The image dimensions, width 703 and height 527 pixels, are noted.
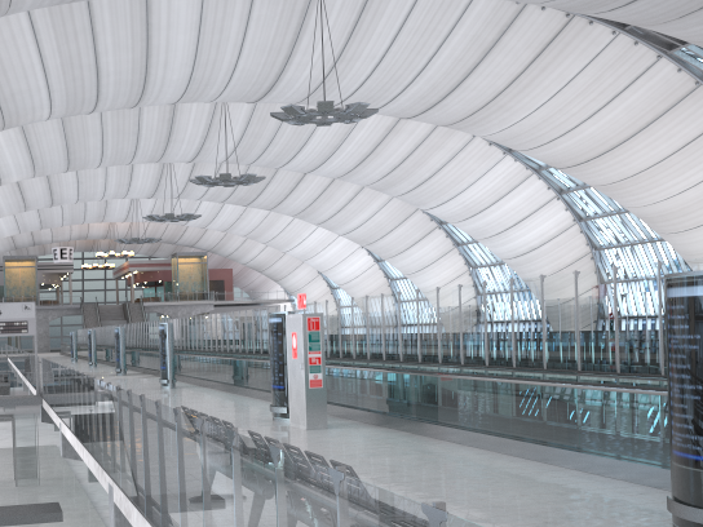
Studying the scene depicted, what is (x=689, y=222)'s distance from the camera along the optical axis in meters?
55.7

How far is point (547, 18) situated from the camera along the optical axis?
46.5 metres

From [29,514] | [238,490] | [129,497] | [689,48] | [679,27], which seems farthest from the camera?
[689,48]

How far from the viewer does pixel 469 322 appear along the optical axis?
1858 cm

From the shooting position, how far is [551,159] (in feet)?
185

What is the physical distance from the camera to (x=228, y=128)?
6450 centimetres

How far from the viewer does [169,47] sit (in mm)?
44804

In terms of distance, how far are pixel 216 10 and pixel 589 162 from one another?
2026 centimetres

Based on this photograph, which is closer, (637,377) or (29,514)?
(637,377)

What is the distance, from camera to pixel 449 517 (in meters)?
3.19

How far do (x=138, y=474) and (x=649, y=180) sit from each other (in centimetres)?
4737

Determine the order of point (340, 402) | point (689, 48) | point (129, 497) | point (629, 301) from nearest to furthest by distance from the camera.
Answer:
point (129, 497)
point (629, 301)
point (340, 402)
point (689, 48)

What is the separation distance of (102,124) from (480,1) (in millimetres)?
24561

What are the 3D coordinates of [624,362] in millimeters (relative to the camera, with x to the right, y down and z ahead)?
(3334, 1215, 14131)

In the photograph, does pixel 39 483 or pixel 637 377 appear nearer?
pixel 637 377

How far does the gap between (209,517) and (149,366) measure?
127 feet

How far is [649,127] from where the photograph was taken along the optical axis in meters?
51.5

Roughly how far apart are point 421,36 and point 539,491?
38.0m

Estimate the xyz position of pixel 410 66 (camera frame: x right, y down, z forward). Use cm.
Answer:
(243, -819, 4863)

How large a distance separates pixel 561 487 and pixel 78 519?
3238cm

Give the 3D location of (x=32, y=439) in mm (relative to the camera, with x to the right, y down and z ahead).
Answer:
(-14167, 7833, 50007)

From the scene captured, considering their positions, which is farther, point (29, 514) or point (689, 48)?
point (689, 48)

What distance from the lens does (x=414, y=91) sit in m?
50.7
